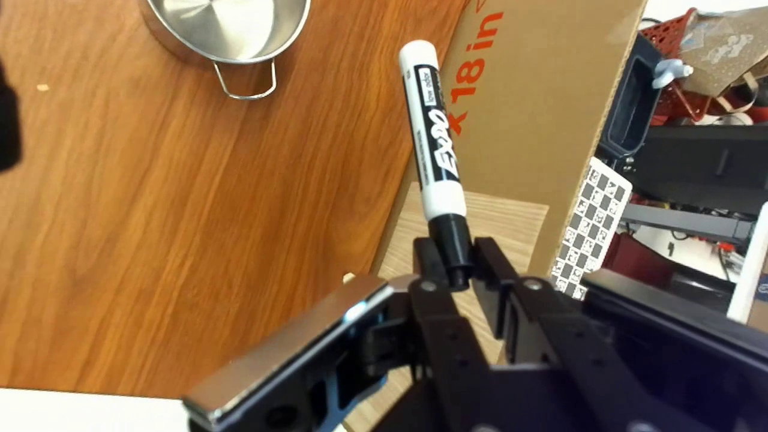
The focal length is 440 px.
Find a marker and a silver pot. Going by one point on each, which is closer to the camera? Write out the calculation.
Marker: pixel (444, 203), depth: about 17.2 cm
Silver pot: pixel (236, 32), depth: about 30.3 cm
Comparison: 17.2 < 30.3
Closer to the camera: marker
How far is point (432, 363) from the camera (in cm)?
8.8
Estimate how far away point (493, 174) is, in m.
0.307
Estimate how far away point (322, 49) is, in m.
0.334
